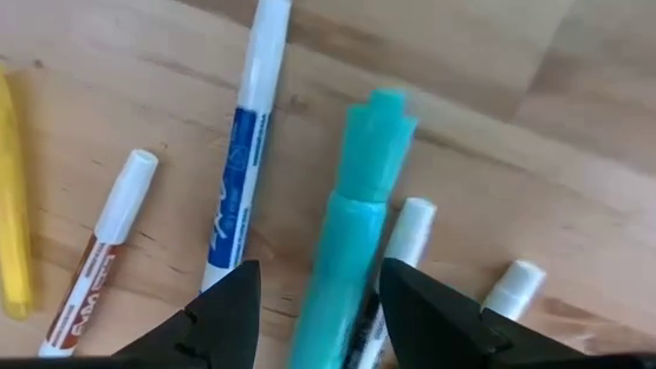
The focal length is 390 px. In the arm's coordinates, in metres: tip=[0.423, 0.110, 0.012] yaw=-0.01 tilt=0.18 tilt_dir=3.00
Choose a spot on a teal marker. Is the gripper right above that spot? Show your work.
Teal marker: at (343, 279)
Spot straight below the gripper: (325, 271)
Offset right in the image: about 0.005 m
Offset up in the image: about -0.003 m
Image right, in the arm's axes = (cos(yaw), sin(yaw)) = (cos(-0.01), sin(-0.01)) = (1.000, -0.010)
Image up, in the arm's axes = (-sin(yaw), cos(yaw)) = (0.010, 1.000)
Move = offset right * image right + offset up * image up = 0.005 * (1.000, -0.010) + (-0.003) * (0.010, 1.000) = (0.005, -0.003) m
Target = tip + move = (0.423, 0.110) + (0.005, -0.003) = (0.428, 0.107) m
Distance to move = sqrt(0.005^2 + (-0.003)^2) = 0.006 m
Lined up (within 0.02 m)? 0.006 < 0.02, so yes
